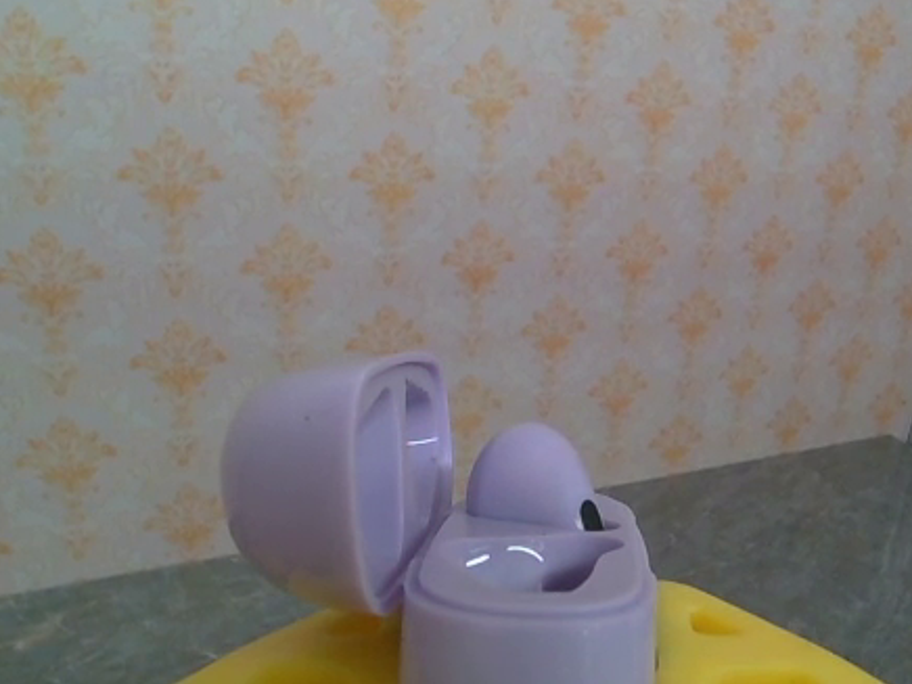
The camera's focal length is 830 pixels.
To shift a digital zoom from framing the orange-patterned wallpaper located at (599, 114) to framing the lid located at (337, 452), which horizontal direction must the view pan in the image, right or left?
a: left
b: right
a
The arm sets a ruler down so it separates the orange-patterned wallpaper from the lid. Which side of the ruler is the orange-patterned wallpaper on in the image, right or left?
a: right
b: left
a
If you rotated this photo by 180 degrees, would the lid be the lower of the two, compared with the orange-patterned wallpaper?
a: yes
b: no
b
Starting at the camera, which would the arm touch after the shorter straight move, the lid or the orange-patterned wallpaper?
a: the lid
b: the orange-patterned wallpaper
a
